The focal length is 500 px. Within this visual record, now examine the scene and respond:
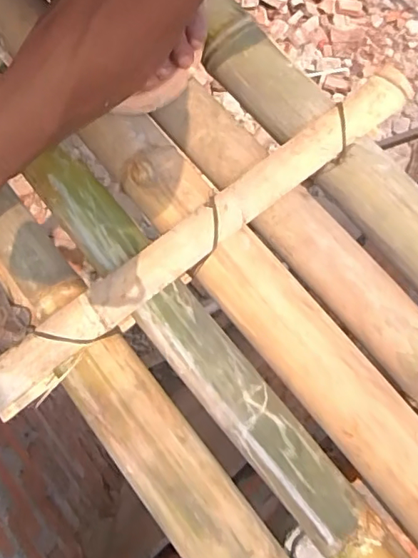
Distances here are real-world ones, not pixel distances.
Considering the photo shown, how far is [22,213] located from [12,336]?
109 millimetres

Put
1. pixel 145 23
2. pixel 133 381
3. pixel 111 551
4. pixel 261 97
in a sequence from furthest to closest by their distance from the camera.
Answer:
pixel 111 551 > pixel 261 97 > pixel 133 381 > pixel 145 23

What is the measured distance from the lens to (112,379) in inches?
15.81

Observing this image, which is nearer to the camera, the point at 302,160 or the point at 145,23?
the point at 145,23

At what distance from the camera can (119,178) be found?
17.11 inches

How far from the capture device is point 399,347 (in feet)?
1.42

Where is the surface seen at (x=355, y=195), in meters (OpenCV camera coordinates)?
(0.127, -0.075, 0.447)

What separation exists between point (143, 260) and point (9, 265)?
114mm

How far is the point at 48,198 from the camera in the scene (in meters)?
0.43

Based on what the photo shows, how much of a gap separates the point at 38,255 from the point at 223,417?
20.1cm

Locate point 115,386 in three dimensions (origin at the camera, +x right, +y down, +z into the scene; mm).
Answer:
(-74, 82, 400)

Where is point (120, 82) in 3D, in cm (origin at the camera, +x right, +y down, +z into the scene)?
(-6.0, -13.4, 32.4)

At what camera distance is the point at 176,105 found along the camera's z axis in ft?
1.45

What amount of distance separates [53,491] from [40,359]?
18.79 inches

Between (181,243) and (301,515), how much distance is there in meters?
0.22

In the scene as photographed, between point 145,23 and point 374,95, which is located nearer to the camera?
point 145,23

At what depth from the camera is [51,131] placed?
12.89 inches

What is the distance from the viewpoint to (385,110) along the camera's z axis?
436 mm

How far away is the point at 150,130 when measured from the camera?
43.3 centimetres

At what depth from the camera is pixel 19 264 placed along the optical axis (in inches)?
16.12

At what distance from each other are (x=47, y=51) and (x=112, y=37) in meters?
0.04

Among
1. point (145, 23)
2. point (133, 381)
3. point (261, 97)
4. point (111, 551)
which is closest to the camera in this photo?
point (145, 23)

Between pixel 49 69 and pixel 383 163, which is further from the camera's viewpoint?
pixel 383 163
